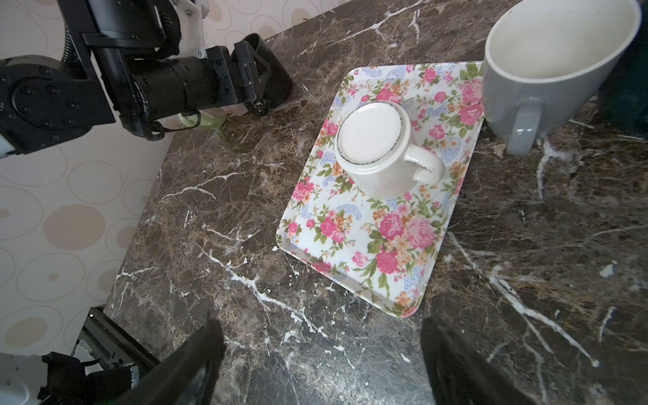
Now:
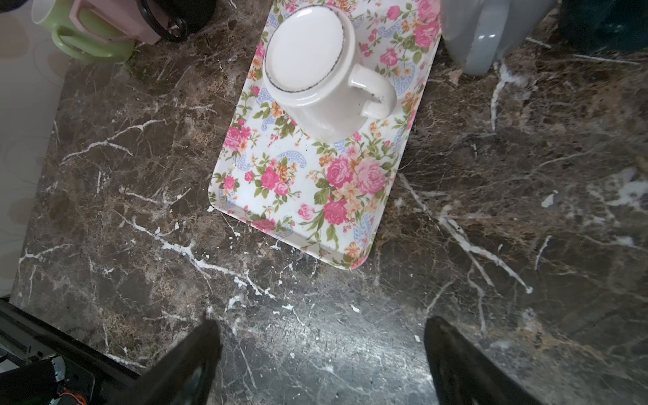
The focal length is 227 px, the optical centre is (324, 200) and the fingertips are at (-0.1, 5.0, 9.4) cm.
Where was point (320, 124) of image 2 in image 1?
[376, 186]
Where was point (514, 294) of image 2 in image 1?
[577, 366]
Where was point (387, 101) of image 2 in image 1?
[437, 172]
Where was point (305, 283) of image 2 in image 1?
[357, 326]
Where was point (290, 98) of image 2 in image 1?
[356, 168]
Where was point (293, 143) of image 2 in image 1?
[350, 198]
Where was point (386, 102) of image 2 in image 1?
[436, 173]
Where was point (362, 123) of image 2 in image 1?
[413, 185]
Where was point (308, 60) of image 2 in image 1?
[372, 142]
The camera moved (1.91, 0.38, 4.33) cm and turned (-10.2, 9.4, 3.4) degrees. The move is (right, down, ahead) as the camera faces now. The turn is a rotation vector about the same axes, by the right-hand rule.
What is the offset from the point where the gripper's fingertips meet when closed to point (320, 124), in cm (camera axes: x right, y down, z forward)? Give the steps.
In image 1: (376, 186)
Lens distortion: small, but non-square pixels can throw off triangulation
Depth by eye ≈ 20.5 cm
Right of the camera ≈ -0.4 cm
Down from the camera ≈ -6.5 cm
Offset = (right, down, depth) - fingertips = (-0.4, -6.5, 20.5) - (-0.1, 5.0, 9.4) = (-0.3, -11.5, 11.1) cm
Between the fingers? no
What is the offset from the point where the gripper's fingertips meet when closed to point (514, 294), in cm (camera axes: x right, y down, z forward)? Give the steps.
In image 1: (577, 366)
Lens distortion: small, but non-square pixels can throw off triangulation
Depth by eye ≈ 17.7 cm
Right of the camera ≈ 14.9 cm
Down from the camera ≈ 6.9 cm
Offset = (right, down, depth) - fingertips = (14.9, 6.9, 17.7) - (-0.1, 5.0, 9.4) = (15.0, 1.9, 8.3) cm
Between the fingers? no
